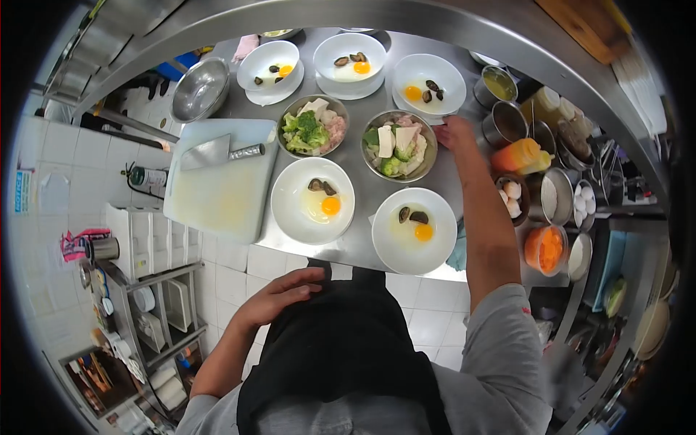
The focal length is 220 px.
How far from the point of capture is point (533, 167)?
380mm

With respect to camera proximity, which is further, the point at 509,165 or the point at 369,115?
the point at 369,115

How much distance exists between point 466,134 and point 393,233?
274mm

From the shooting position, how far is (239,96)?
0.561 m

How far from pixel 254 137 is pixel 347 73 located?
0.312 m

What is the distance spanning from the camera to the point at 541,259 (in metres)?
0.421

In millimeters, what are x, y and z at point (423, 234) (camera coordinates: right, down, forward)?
(182, 51, 507)

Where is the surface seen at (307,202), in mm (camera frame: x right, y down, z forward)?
(-95, -26, 532)

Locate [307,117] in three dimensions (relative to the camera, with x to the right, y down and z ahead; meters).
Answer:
(-0.087, -0.215, 0.466)

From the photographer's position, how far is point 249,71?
522mm

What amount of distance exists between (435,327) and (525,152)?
1.304 m

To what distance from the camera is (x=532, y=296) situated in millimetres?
698

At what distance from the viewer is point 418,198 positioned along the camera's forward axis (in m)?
0.505

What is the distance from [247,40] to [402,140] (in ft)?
2.212

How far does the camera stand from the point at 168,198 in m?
0.562

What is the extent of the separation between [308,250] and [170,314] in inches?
61.02

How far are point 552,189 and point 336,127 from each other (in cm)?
64.9

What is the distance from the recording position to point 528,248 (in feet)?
1.509

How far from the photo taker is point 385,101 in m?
0.541
